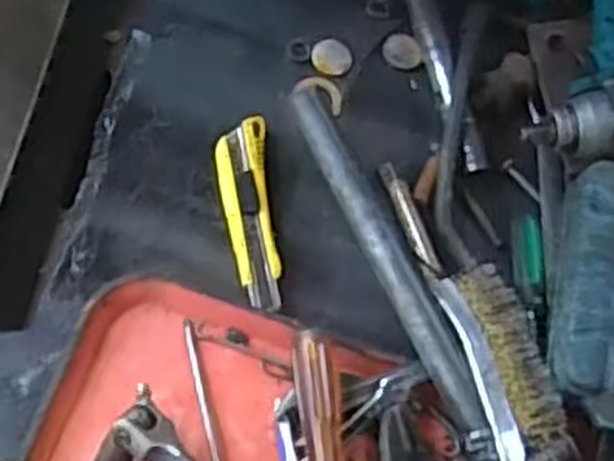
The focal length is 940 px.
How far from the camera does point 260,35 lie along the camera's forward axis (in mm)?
740

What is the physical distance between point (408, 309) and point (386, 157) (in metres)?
0.147

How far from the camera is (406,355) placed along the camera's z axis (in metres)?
0.639

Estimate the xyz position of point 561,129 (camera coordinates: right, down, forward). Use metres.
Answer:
(0.180, -0.072, 0.675)

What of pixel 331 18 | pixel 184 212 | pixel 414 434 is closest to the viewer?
pixel 414 434

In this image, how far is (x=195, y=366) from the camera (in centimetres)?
62.2

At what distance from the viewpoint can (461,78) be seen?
727mm

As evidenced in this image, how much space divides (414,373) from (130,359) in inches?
7.40

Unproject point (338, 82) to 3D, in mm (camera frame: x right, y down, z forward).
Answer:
(24, -116, 738)

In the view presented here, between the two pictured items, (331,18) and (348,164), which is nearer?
(348,164)

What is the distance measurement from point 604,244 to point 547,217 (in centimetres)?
7.8

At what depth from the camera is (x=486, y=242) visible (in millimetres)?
710

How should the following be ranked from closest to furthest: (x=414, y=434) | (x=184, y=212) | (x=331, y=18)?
(x=414, y=434), (x=184, y=212), (x=331, y=18)

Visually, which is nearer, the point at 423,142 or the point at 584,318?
the point at 584,318

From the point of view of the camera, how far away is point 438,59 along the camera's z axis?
0.740 m

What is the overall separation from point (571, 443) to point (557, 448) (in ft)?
0.064

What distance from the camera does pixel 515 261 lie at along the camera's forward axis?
69.1 cm

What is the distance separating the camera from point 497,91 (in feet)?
2.433

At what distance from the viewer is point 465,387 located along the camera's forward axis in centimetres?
61.0

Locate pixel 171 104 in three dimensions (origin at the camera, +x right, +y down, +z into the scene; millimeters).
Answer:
(-101, -94, 696)

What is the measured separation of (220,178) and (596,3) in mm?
320

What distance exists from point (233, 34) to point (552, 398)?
360 mm
